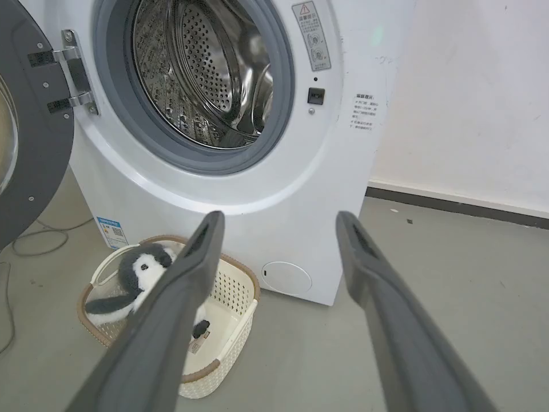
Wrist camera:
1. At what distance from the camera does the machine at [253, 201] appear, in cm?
53.9cm.
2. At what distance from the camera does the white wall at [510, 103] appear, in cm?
74.3cm.
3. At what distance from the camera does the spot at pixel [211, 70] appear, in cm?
80.1cm.
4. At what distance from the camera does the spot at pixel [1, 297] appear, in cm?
66.5cm.
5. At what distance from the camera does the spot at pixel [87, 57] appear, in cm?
46.2cm.
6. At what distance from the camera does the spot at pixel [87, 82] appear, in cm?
48.5cm.
